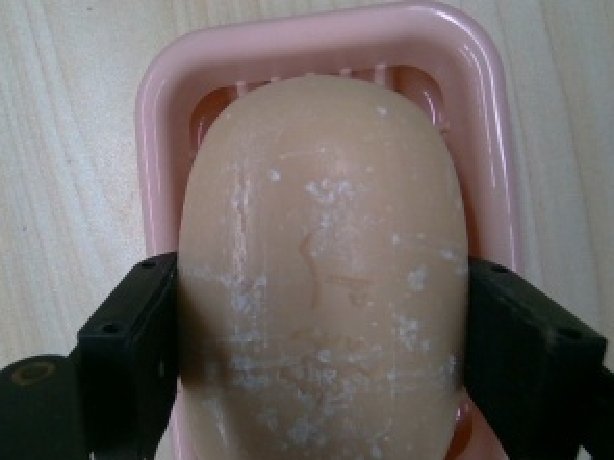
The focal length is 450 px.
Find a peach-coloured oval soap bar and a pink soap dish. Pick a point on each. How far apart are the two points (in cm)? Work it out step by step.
Peach-coloured oval soap bar: at (323, 290), depth ≈ 7.3 cm
Pink soap dish: at (408, 46), depth ≈ 10.3 cm
Difference in the image plane ≈ 5.7 cm
Depth difference = 10.3 - 7.3 = 3.0 cm
Straight-line distance = √(difference in the image plane² + depth difference²) = √(5.7² + 3.0²) = 6.4 cm
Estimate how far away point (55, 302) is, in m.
0.144
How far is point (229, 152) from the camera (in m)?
0.077
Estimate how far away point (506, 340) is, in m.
0.073
